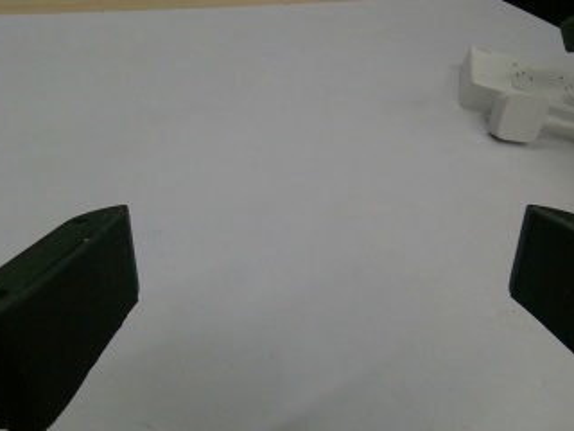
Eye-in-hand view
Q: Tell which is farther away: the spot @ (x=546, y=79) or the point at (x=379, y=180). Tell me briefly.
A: The spot @ (x=546, y=79) is further.
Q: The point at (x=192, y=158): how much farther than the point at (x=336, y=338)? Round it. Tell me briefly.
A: My estimate is 6 cm.
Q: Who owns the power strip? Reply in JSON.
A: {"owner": null, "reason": "can't tell from the photo"}
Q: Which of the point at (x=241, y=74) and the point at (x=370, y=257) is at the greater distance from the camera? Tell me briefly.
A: My answer is the point at (x=241, y=74).
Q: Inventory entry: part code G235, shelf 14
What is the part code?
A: The part code is G235.
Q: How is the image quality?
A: Dim, slightly soft and grainy.
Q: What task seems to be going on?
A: No clear task is visible; the open gripper is just held over a mostly empty white surface.
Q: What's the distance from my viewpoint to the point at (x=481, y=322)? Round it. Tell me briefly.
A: Depth: 19 cm.
